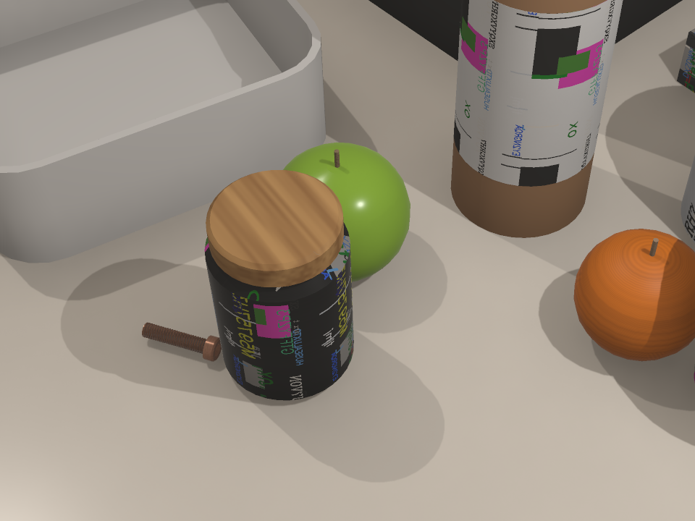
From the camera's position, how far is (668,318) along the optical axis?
538 mm

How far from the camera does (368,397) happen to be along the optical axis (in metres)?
0.569

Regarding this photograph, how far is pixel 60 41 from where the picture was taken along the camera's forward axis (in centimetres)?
75.0

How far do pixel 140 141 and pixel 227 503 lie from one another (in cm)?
19.3

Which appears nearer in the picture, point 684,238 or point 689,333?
point 689,333

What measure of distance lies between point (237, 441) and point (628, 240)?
20.9 cm

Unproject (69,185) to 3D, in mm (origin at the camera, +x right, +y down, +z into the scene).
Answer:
(-143, -38, 599)

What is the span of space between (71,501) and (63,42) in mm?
334

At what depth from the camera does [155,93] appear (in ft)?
2.345

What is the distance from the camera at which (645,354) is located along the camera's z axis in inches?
21.73

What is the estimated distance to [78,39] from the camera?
2.464 ft

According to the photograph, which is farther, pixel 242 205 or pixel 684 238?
pixel 684 238

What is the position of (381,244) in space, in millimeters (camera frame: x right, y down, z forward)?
(17, -8, 579)

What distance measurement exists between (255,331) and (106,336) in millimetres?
111

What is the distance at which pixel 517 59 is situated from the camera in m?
0.544

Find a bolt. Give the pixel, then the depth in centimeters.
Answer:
(184, 341), 58.3 centimeters

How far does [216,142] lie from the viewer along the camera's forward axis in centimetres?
62.9

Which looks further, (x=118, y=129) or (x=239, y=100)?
(x=118, y=129)
